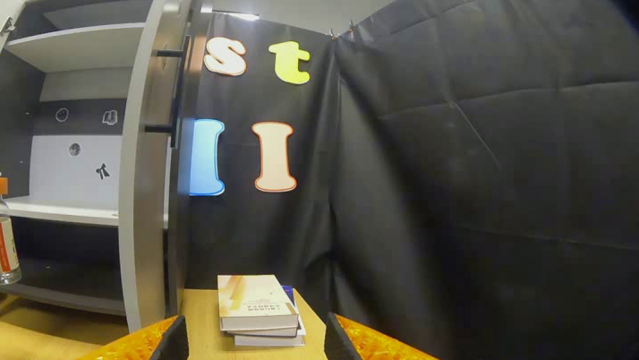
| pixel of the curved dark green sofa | Not in frame. |
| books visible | Yes. |
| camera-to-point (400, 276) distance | 88.9 cm. |
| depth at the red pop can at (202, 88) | Not in view. |
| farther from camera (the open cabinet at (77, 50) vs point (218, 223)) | Point (218, 223). |
